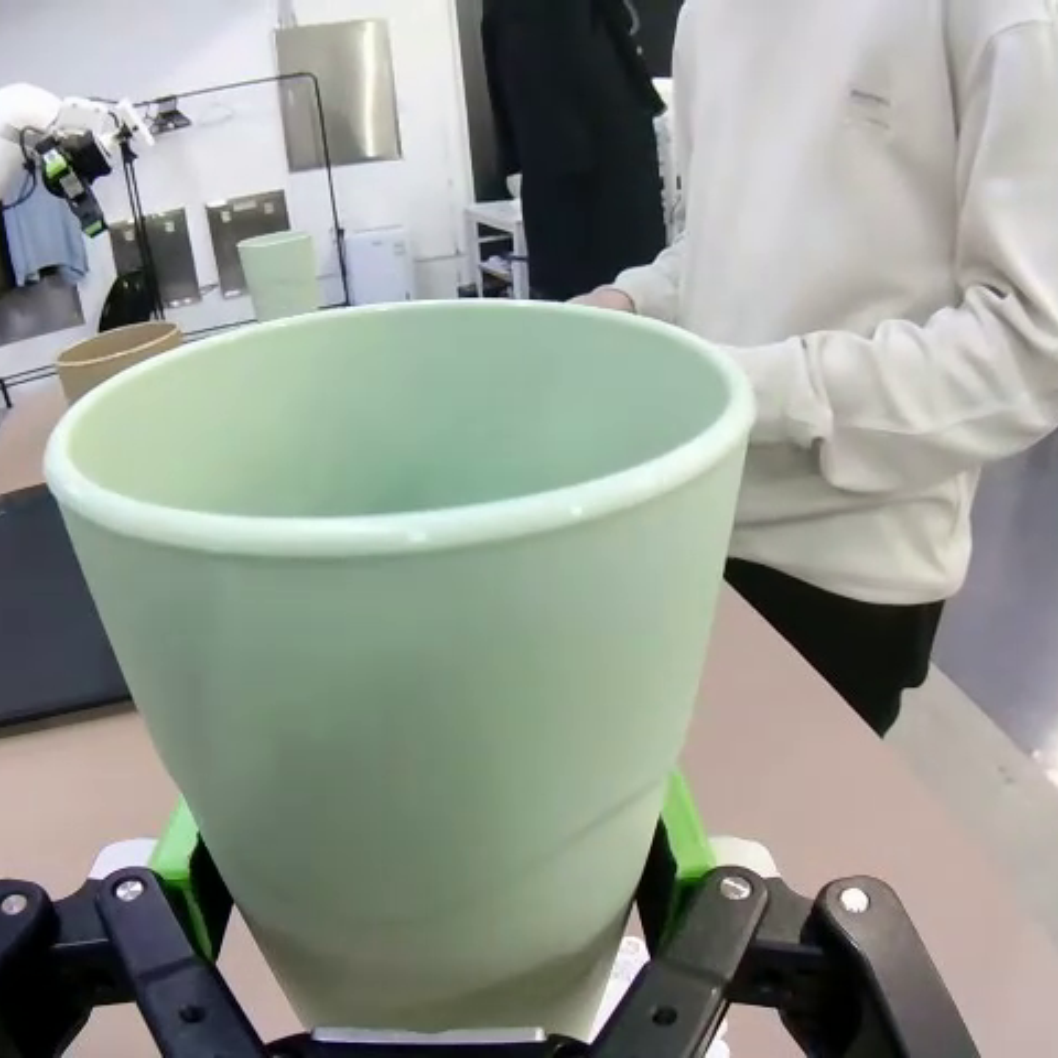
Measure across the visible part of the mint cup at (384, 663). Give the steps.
True span ≈ 6.0 cm
Edges: (118, 655), (699, 673)
Span in the image = √((699 − 118)² + (673 − 655)²) = 581 px
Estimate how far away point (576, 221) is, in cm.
210.8
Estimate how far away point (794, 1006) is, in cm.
8.7
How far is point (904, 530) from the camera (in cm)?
52.9
